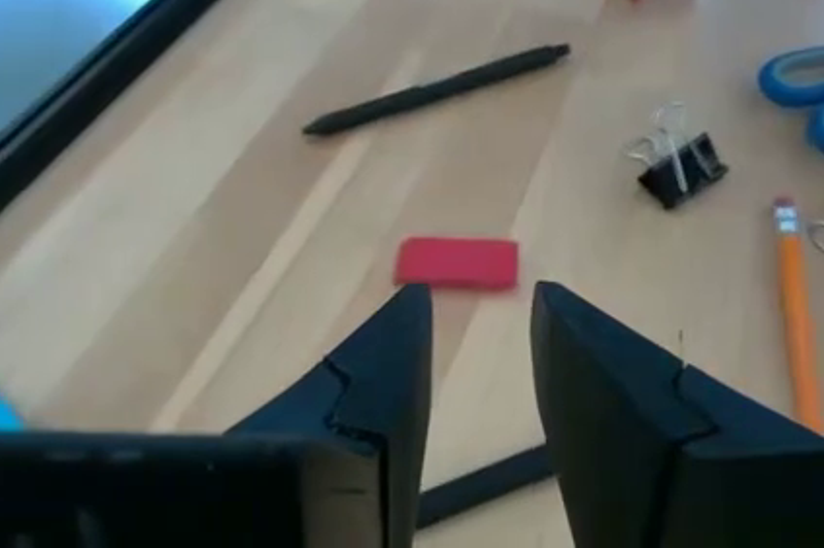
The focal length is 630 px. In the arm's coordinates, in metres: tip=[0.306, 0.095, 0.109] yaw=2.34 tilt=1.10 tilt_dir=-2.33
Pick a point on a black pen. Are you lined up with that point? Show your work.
Black pen: pixel (471, 484)
Going straight down, the gripper lands at: (482, 519)
Error right in the image ≈ -0.002 m
Error up in the image ≈ 0.009 m
Image right, in the arm's axes = (cos(yaw), sin(yaw)) = (cos(2.34), sin(2.34)) = (-0.696, 0.718)
Image up, in the arm's axes = (-sin(yaw), cos(yaw)) = (-0.718, -0.696)
Move = error right * image right + error up * image up = -0.002 * (-0.696, 0.718) + 0.009 * (-0.718, -0.696) = (-0.005, -0.008) m
Goal = tip + move = (0.306, 0.095) + (-0.005, -0.008) = (0.301, 0.087) m
Length of the move = sqrt((-0.005)^2 + (-0.008)^2) = 0.009 m
Lined up (within 0.02 m)? 0.009 < 0.02, so yes
